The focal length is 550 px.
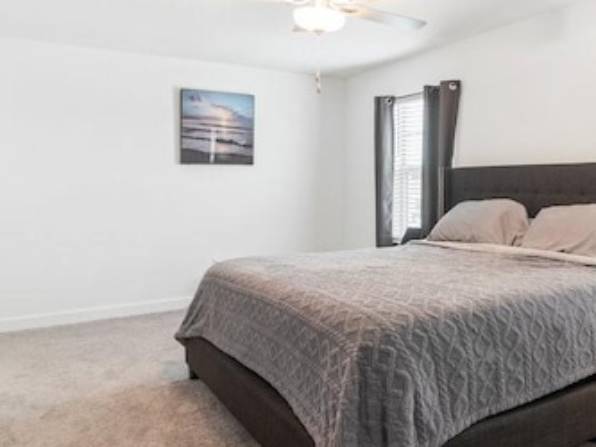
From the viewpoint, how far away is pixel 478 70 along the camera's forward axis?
4.36 meters

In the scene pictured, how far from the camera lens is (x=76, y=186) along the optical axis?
209 inches

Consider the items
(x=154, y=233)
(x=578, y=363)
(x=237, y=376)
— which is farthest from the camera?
(x=154, y=233)

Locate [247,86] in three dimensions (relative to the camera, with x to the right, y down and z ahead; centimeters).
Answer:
(-48, -142, 590)

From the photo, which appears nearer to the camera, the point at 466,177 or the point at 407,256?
the point at 407,256

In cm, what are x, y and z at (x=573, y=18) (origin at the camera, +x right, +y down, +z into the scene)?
(188, -141, 349)

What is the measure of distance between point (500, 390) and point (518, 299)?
14.6 inches

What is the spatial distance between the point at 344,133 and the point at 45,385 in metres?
3.94

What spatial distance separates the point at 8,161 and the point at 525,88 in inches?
166

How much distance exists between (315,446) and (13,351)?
10.9 feet

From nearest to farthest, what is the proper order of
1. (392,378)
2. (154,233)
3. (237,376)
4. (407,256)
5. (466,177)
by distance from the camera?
1. (392,378)
2. (237,376)
3. (407,256)
4. (466,177)
5. (154,233)

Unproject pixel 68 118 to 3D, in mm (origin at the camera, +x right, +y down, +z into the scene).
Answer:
(-1910, -909, 5237)

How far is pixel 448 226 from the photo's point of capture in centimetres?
392

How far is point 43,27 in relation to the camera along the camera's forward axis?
15.3 ft

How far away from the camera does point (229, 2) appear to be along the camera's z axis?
3813 mm

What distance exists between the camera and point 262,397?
2.40m

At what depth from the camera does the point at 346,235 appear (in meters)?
6.43

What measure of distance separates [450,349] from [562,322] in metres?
0.63

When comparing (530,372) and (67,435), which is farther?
(67,435)

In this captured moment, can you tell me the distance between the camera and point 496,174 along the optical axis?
4.03 m

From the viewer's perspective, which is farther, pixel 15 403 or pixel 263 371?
pixel 15 403

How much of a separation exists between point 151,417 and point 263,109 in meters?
3.67

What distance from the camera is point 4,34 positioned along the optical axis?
4.92 m
